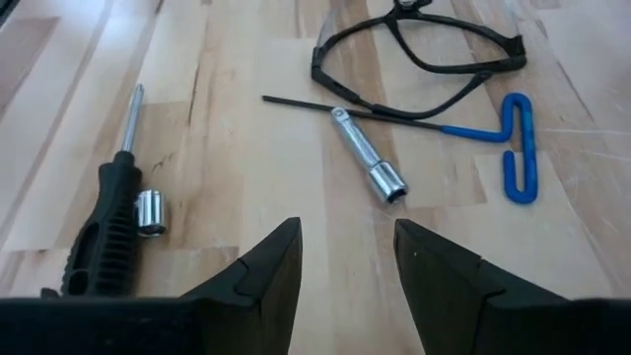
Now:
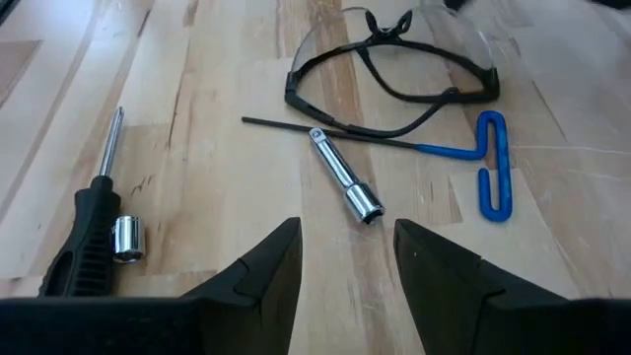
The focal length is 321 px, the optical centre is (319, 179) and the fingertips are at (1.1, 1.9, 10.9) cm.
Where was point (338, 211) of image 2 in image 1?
[362, 189]
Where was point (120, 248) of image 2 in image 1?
[144, 221]
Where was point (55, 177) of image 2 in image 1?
[77, 151]
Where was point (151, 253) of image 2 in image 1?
[173, 229]
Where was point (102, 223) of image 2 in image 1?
[125, 197]
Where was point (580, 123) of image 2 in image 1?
[608, 107]
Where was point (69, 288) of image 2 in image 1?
[95, 260]
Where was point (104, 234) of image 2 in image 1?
[127, 208]
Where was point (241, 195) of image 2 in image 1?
[262, 174]
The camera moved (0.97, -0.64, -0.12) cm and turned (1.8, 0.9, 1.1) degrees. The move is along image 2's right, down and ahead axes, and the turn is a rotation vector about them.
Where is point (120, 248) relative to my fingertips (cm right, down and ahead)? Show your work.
Match in image 1: (144, 221)
Lens distortion: small
With the camera's turn undone = (144, 221) rotated by (-1.8, -0.9, -1.1) degrees = (137, 235)
Parallax in x = 137 - 120 = 17 px
Pixels from centre = 137 - 319 = -182 px
Depth = (focal length * move right - pixels from centre * move ahead) / parallax = (321 * 0.97 - (-182) * (-0.12)) / 17 = (311.37 - 21.84) / 17 = 289.53 / 17 = 17.0 cm
Right of the camera: about -10.7 cm
Down from the camera: about 3.7 cm
Offset = (right, down, depth) - fingertips = (-10.7, 3.7, 17.0) - (1.1, 1.9, 10.9) = (-11.8, 1.8, 6.1) cm
Would closing now pinch that exact spot? no
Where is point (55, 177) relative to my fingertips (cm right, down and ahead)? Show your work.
Match in image 1: (77, 151)
Lens distortion: small
With the camera's turn undone = (77, 151) rotated by (-1.8, -0.9, -1.1) degrees = (69, 166)
Parallax in x = 69 - 55 = 14 px
Pixels from centre = 69 - 319 = -250 px
Depth = (focal length * move right - pixels from centre * move ahead) / parallax = (321 * 0.97 - (-250) * (-0.12)) / 14 = (311.37 - 30) / 14 = 281.37 / 14 = 20.1 cm
Right of the camera: about -16.8 cm
Down from the camera: about -0.1 cm
Offset = (right, down, depth) - fingertips = (-16.8, -0.1, 20.1) - (1.1, 1.9, 10.9) = (-17.9, -2.0, 9.2) cm
Would closing now pinch that exact spot? no
